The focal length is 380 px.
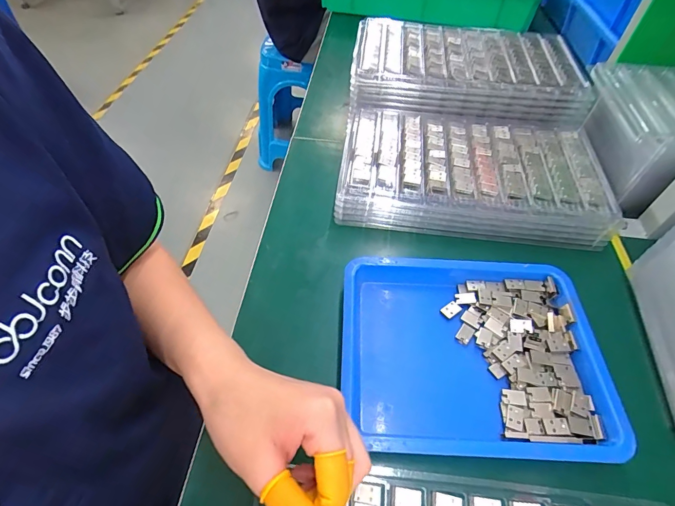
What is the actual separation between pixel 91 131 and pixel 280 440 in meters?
0.239

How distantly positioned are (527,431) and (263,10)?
133.7 centimetres

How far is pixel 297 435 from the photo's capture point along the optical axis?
20.8 centimetres

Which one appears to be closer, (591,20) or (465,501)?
(465,501)

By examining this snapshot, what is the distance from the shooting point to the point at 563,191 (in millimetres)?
413

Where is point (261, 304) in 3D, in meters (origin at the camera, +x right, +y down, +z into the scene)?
(-0.076, 0.051, 0.377)

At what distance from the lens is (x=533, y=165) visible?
43.6 cm

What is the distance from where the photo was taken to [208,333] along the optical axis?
0.275 metres

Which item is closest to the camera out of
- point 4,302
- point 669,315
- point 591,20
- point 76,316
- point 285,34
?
point 4,302

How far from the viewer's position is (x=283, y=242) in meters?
0.414

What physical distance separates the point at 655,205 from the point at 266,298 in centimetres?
43.6

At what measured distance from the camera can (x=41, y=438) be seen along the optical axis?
179 millimetres

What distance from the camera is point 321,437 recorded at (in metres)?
0.208

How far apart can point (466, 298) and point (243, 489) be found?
24.8cm

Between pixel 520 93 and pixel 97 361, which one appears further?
pixel 520 93

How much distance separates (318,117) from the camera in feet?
1.888

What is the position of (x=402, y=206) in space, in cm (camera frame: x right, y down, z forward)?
(6.9, -5.0, 40.3)

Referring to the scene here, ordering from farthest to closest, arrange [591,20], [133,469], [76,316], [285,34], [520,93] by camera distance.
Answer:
[285,34]
[591,20]
[520,93]
[133,469]
[76,316]

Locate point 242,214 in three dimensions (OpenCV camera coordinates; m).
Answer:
(-0.424, -0.172, 1.689)

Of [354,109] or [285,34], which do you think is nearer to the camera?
[354,109]

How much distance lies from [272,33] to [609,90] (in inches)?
43.09

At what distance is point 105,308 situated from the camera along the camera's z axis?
23.1 cm

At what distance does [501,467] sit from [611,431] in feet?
0.284
